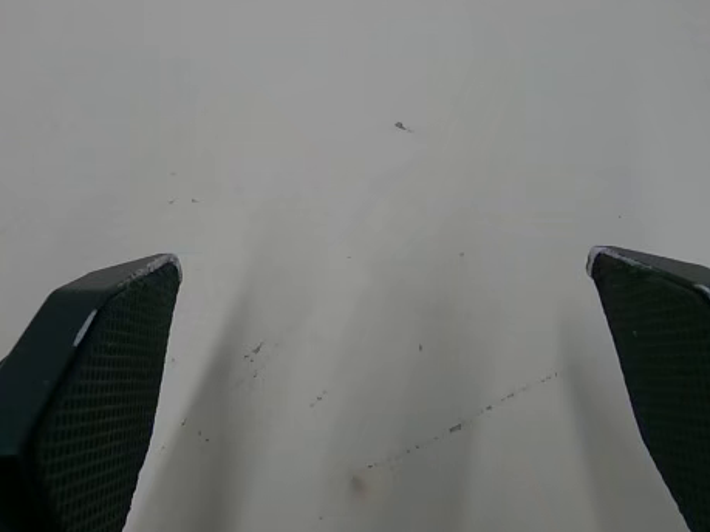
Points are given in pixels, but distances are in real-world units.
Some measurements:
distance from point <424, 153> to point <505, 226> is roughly 1.1 inches
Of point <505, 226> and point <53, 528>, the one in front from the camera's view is point <53, 528>.
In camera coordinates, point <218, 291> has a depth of 5.1 inches.
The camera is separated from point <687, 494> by 3.2 inches.
